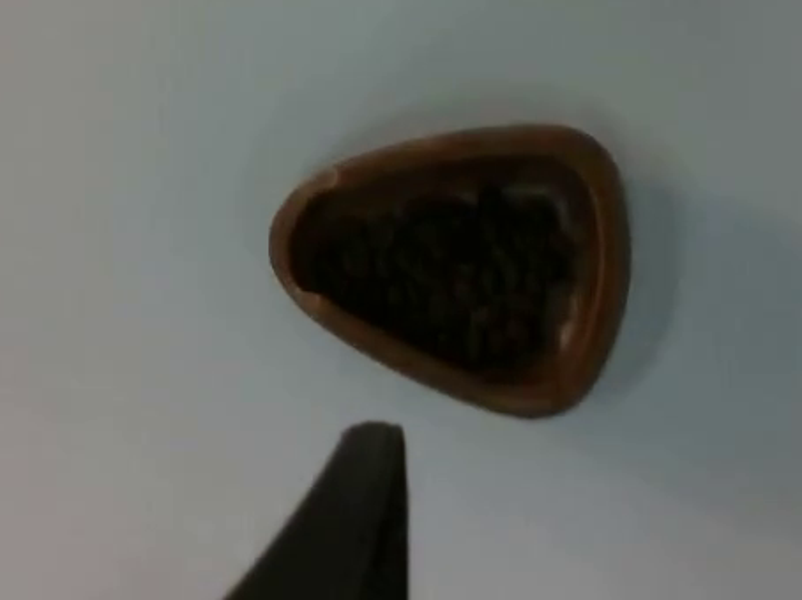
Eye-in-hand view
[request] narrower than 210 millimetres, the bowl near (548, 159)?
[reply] yep
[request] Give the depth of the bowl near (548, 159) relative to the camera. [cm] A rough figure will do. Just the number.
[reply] 27
